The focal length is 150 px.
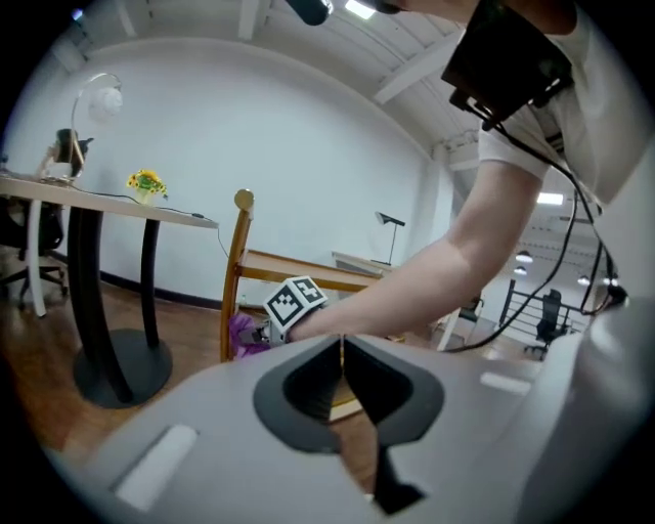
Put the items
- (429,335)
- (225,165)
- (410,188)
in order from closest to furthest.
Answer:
(225,165), (429,335), (410,188)

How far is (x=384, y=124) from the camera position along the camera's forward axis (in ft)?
4.55

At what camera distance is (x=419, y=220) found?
5.978 ft

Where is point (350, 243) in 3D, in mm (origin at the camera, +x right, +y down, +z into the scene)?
(203, -168, 1463)

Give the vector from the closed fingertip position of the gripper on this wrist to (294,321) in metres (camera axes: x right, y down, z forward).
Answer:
(-0.063, 0.043, 0.121)

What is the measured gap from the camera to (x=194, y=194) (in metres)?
0.88

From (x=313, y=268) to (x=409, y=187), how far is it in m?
1.82

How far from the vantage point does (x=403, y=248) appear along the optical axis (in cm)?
179.0

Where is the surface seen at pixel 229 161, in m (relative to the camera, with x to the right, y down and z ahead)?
(-0.747, -0.749, 0.926)

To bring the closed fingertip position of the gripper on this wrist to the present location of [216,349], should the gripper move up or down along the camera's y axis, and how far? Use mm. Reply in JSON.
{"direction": "down", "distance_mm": 436}

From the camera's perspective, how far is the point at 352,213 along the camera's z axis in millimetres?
1420

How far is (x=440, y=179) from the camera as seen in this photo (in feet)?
5.36

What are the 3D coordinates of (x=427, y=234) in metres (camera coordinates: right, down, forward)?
(1.208, -0.318, 1.711)

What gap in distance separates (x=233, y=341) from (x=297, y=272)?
0.21 metres

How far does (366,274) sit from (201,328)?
3.532 feet

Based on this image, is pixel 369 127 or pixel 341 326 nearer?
pixel 341 326

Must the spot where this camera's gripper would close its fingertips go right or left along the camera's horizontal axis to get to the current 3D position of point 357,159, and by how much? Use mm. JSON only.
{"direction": "right", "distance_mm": 270}

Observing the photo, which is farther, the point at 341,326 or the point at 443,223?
the point at 443,223

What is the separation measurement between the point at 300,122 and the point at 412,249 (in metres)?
1.86

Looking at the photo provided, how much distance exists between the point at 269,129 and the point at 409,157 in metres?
1.65

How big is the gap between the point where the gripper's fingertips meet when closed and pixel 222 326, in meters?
0.29

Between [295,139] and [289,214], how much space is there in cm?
65.0

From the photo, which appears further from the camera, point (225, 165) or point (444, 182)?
point (444, 182)

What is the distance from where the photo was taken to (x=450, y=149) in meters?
1.61

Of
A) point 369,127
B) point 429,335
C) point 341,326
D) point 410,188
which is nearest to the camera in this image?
point 341,326

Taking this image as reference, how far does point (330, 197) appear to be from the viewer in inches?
51.40

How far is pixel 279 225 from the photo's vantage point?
3.894 feet
